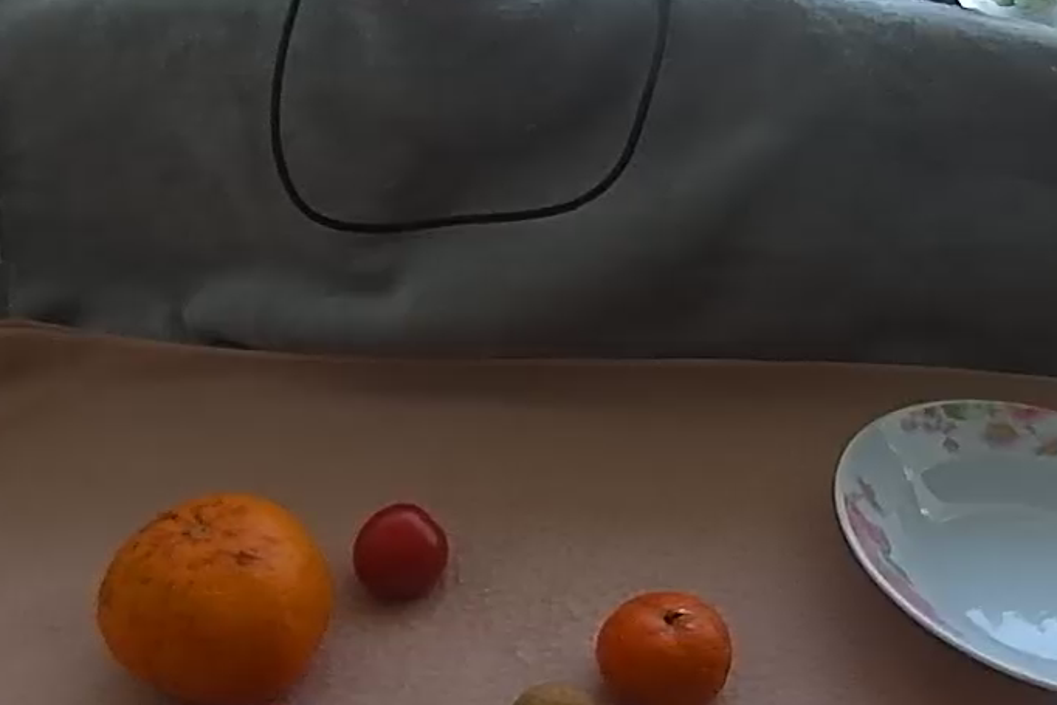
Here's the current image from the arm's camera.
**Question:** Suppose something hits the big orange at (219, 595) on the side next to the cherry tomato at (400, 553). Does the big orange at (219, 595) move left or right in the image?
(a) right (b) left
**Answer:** (b) left

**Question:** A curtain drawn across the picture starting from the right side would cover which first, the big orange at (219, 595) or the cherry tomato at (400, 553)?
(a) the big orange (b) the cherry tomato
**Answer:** (b) the cherry tomato

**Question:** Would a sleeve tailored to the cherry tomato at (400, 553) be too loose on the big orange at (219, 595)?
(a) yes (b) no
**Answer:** (b) no

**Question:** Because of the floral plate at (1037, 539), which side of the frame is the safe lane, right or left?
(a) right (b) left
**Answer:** (b) left

